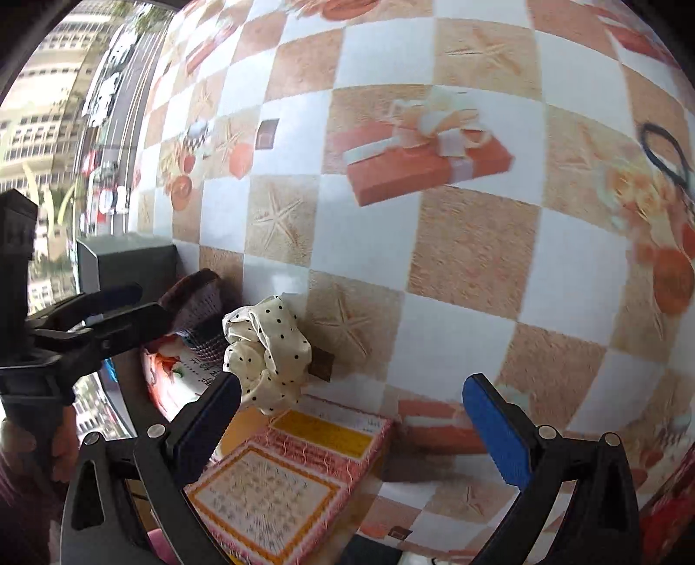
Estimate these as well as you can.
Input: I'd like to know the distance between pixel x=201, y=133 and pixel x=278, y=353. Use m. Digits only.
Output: 0.222
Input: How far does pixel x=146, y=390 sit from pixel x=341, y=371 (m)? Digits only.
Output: 0.250
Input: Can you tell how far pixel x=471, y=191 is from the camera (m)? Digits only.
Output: 0.120
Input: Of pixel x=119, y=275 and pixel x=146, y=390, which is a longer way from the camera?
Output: pixel x=146, y=390
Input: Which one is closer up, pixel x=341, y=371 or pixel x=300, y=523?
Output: pixel x=300, y=523
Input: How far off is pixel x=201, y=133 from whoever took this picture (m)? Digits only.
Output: 0.197
